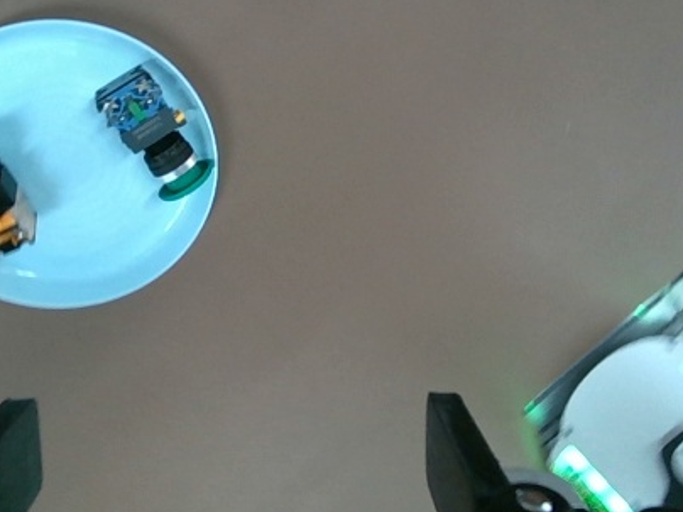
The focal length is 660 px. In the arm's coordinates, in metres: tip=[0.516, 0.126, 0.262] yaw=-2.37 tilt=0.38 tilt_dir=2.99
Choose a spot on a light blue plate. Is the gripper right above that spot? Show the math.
Light blue plate: pixel (19, 87)
Spot straight below the gripper: (159, 117)
Gap right in the picture ~ -0.078 m
Gap up in the picture ~ 0.017 m
Picture right, in the arm's axes = (cos(yaw), sin(yaw)) = (cos(-2.37), sin(-2.37)) = (-0.717, -0.697)
Picture up, in the arm's axes = (-sin(yaw), cos(yaw)) = (0.697, -0.717)
Move = gap right * picture right + gap up * picture up = -0.078 * (-0.717, -0.697) + 0.017 * (0.697, -0.717) = (0.068, 0.042) m
New position = tip + move = (0.516, 0.126) + (0.068, 0.042) = (0.584, 0.168) m
Length of the move = sqrt(0.068**2 + 0.042**2) = 0.080 m
Lined up (within 0.02 m)? 0.080 >= 0.02, so no
